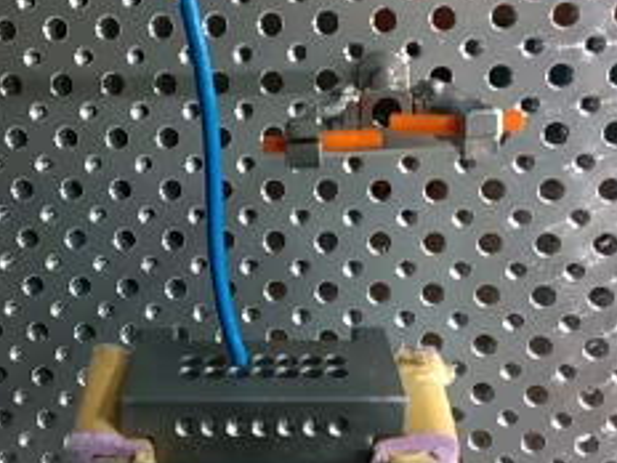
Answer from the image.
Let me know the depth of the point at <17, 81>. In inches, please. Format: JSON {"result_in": 11.9}
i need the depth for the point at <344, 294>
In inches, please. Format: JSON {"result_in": 12.2}
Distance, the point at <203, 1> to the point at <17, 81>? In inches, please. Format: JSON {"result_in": 3.1}
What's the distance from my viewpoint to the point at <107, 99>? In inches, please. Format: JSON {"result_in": 11.7}
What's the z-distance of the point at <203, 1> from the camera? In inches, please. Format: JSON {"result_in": 11.1}
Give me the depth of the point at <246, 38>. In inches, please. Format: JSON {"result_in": 11.2}
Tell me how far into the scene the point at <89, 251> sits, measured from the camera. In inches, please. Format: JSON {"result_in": 12.3}
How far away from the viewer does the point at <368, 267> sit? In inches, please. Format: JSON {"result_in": 12.0}
